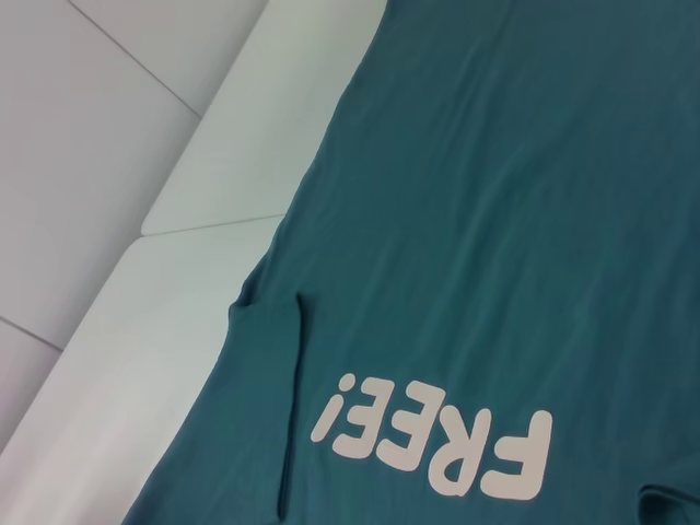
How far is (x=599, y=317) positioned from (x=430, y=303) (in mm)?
120

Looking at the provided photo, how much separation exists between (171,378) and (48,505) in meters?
0.173

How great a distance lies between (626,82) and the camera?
43.6cm

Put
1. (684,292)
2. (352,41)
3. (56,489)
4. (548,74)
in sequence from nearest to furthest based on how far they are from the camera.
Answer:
(684,292), (548,74), (56,489), (352,41)

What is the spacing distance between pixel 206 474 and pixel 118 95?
1.911ft

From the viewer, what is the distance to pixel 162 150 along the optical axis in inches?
36.57

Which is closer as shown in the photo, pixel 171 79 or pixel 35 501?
pixel 35 501

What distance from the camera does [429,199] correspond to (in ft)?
1.656

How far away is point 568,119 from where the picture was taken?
45.2cm

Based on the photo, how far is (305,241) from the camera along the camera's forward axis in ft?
1.925

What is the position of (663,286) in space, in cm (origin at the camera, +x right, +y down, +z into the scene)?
(15.6, 1.0, 34.0)

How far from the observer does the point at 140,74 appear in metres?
0.905

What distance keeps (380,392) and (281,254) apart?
0.690 feet

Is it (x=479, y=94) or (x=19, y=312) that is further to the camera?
(x=19, y=312)

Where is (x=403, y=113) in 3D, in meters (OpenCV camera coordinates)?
(0.042, -0.137, 0.597)

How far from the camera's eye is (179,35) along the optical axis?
94.2 centimetres

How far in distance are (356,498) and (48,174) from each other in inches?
24.75

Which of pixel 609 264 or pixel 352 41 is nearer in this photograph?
pixel 609 264

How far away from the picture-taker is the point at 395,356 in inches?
17.26

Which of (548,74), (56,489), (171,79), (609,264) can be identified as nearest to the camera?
(609,264)

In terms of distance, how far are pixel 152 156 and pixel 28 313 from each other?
261 millimetres

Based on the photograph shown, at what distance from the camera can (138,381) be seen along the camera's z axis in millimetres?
654

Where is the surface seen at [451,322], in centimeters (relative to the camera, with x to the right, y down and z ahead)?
(6.0, 3.6, 42.1)
